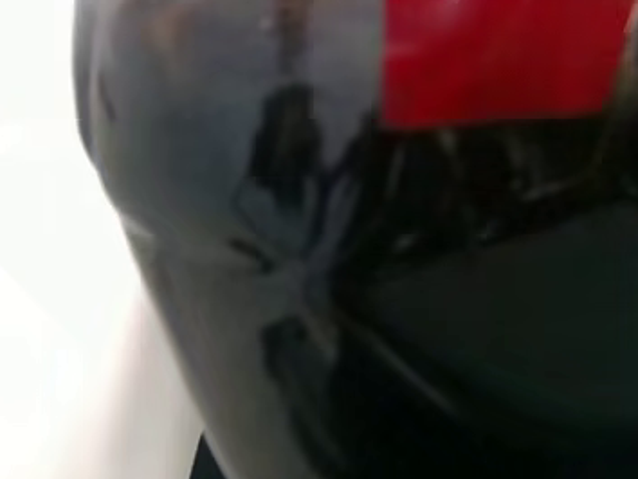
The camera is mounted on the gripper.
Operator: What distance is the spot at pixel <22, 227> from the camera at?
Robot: 23.2 cm
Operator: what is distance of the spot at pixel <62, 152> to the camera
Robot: 26.1 cm
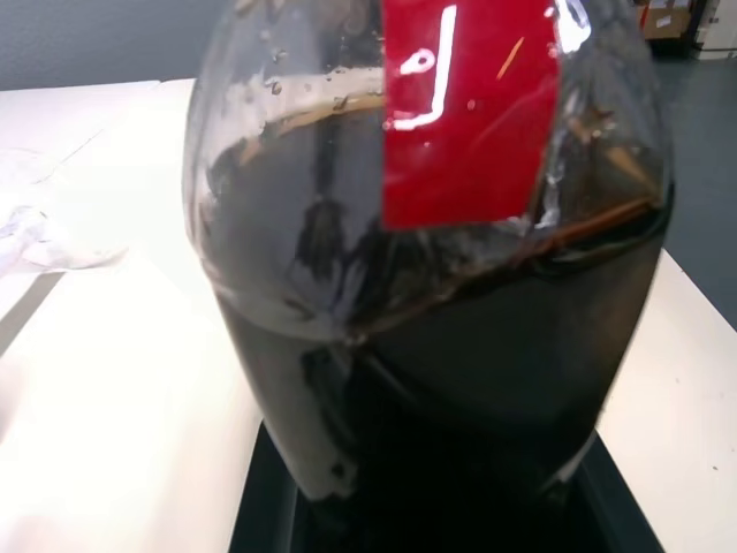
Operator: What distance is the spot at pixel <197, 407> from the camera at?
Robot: 17.8 cm
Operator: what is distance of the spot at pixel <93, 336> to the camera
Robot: 21.2 cm
